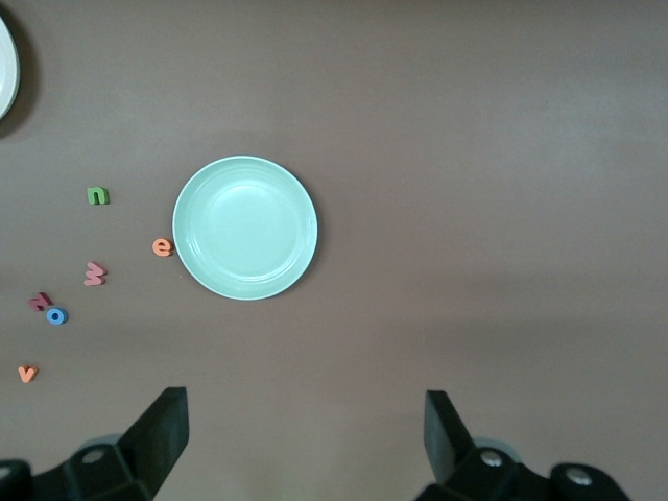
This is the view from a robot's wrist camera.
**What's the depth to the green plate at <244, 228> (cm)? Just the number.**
57.5

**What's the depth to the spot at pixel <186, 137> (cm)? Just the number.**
55.8

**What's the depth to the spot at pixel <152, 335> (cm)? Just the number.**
60.7

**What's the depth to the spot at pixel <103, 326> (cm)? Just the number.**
60.5

